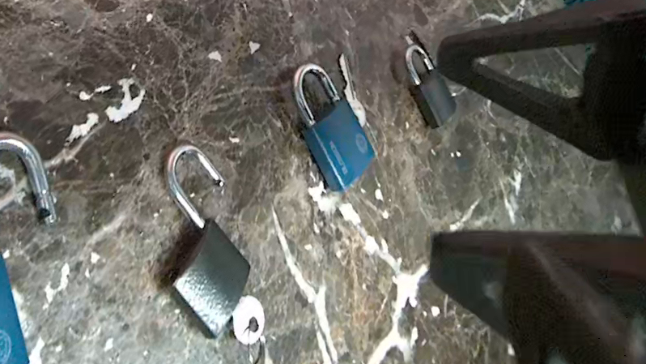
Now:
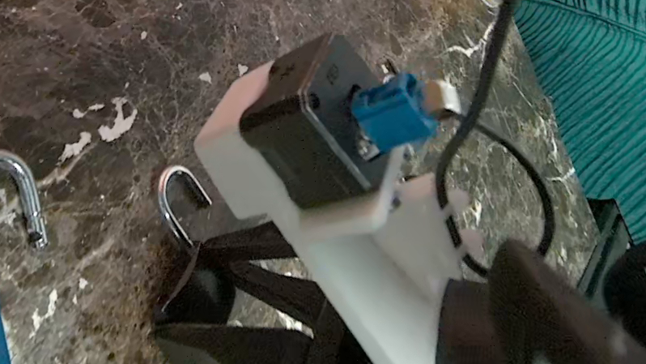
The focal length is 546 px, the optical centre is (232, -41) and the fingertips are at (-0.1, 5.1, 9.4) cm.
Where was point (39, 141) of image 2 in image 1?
[46, 123]
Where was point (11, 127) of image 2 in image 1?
[18, 111]
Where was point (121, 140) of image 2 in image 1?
[128, 120]
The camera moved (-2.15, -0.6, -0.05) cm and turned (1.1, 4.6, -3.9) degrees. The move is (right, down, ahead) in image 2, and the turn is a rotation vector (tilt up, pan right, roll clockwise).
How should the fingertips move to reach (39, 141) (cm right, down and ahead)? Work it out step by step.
In image 1: (46, 123)
Lens distortion: small
Corrected for the turn = (46, 123) rotated by (-1.1, -4.6, 3.9) degrees = (-17, 125)
Parallax in x = -17 − 39 = -56 px
Pixels from centre = -17 − 232 = -249 px
Depth = (focal length × move right − pixels from centre × move ahead) ÷ parallax = (546 × (-2.15) − (-249) × (-0.05)) ÷ (-56) = (-1173.9 − 12.45) ÷ (-56) = -1186.35 ÷ (-56) = 21.2 cm
Right of the camera ≈ -7.5 cm
Down from the camera ≈ 6.6 cm
Offset = (right, down, depth) − fingertips = (-7.5, 6.6, 21.2) − (-0.1, 5.1, 9.4) = (-7.4, 1.5, 11.8) cm
Between the fingers? no
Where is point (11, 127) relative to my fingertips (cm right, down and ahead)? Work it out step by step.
In image 1: (18, 111)
Lens distortion: small
Corrected for the turn = (18, 111) rotated by (-1.1, -4.6, 3.9) degrees = (-46, 111)
Parallax in x = -46 − 11 = -57 px
Pixels from centre = -46 − 232 = -278 px
Depth = (focal length × move right − pixels from centre × move ahead) ÷ parallax = (546 × (-2.15) − (-278) × (-0.05)) ÷ (-57) = (-1173.9 − 13.9) ÷ (-57) = -1187.8 ÷ (-57) = 20.8 cm
Right of the camera ≈ -8.4 cm
Down from the camera ≈ 6.0 cm
Offset = (right, down, depth) − fingertips = (-8.4, 6.0, 20.8) − (-0.1, 5.1, 9.4) = (-8.3, 0.9, 11.4) cm
Between the fingers? no
